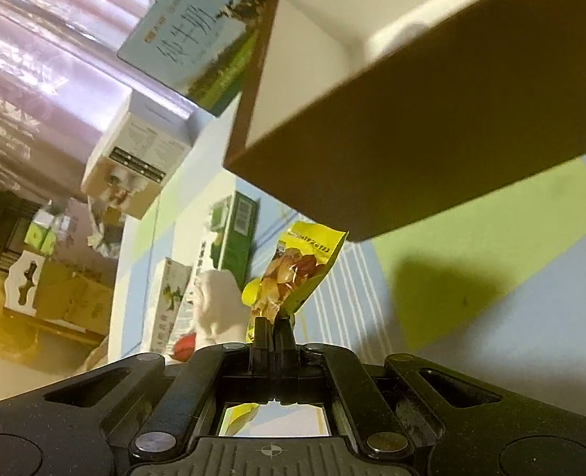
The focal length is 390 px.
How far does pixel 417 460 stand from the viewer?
5.6 centimetres

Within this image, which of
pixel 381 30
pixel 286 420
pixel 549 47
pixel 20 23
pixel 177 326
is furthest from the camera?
pixel 20 23

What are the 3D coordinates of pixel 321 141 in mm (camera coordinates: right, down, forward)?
(15, -50, 201)

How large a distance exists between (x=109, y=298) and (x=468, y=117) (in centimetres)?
135.8

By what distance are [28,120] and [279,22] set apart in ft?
5.546

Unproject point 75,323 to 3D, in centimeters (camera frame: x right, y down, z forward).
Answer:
(-83.6, 33.5, 133.7)

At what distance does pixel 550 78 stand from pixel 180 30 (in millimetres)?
528

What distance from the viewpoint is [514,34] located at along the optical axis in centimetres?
12.7

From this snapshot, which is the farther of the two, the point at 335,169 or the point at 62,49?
the point at 62,49

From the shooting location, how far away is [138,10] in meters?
1.269

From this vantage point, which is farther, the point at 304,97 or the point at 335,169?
the point at 304,97

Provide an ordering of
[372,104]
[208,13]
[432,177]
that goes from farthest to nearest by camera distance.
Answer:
[208,13] → [432,177] → [372,104]

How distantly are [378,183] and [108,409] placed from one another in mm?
196

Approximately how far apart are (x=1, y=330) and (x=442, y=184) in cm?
171.4

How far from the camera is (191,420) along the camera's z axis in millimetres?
63

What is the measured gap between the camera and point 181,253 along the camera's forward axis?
523mm

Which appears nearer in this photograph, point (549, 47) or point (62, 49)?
point (549, 47)

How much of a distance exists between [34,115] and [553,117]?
1901 millimetres

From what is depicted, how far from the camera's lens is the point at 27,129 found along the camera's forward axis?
4.895 feet

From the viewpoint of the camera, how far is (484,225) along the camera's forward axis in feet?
0.723

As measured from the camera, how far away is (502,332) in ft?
0.609

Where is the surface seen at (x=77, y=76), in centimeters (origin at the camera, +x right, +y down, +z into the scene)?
(-90.1, -68.4, 139.2)

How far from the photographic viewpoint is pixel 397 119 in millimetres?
181
